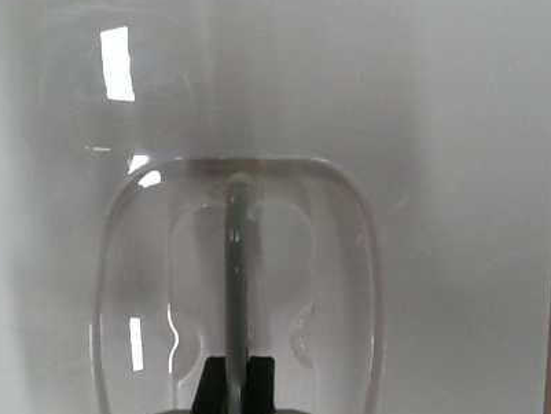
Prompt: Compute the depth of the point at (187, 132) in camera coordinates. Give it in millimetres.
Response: 197 mm

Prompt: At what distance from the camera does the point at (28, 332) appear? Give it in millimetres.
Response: 195 mm

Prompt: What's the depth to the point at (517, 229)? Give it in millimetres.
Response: 214 mm

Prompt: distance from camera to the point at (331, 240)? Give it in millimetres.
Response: 212 mm

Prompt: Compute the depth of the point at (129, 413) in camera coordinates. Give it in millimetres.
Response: 201 mm

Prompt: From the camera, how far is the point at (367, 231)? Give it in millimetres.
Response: 215 mm

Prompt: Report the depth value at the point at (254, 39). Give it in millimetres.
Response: 192 mm

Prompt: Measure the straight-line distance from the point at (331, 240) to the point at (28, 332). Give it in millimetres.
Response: 119 mm

